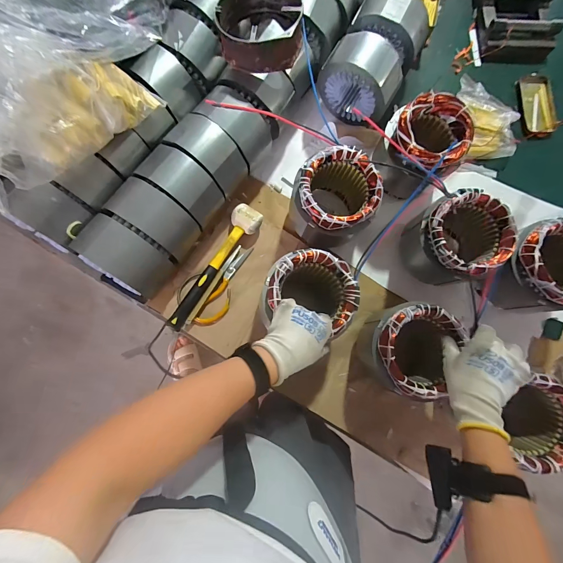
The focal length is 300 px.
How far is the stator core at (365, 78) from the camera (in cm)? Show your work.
Edges: (386, 39), (335, 117)
Physical size: about 19.1 cm
Size in pixels = sqrt((386 - 335)^2 + (117 - 39)^2) = 93 px
Distance from the camera = focal length * physical size / size in pixels = 300 * 19.1 / 93 = 61.6 cm
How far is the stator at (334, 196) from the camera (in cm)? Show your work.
Edges: (334, 145), (334, 247)
Physical size: about 19.4 cm
Size in pixels = 247 - 145 = 102 px
Distance from the camera = focal length * physical size / size in pixels = 300 * 19.4 / 102 = 57.1 cm
